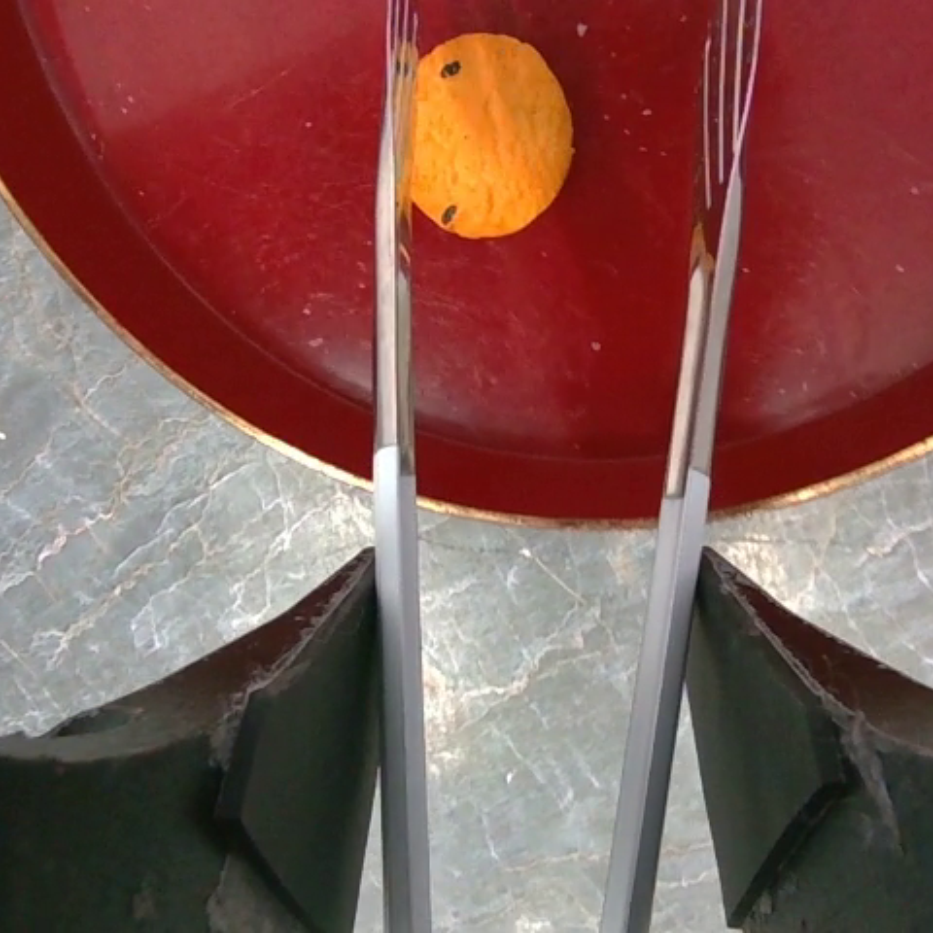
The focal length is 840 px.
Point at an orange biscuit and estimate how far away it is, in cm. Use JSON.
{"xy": [492, 107], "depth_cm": 18.6}
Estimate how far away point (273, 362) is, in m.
0.210
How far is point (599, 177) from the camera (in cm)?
19.4
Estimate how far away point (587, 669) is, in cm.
22.8
